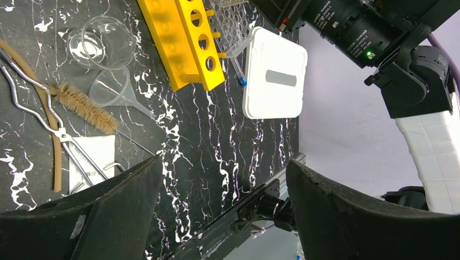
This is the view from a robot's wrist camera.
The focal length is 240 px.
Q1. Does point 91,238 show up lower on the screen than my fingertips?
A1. yes

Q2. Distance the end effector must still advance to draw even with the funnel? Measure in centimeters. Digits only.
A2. 17.5

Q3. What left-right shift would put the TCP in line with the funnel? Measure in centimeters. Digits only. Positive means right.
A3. -15.9

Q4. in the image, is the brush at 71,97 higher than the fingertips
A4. yes

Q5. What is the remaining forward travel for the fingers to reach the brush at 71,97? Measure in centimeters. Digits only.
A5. 13.0

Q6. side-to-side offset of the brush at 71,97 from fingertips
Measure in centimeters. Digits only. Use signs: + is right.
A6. -18.5

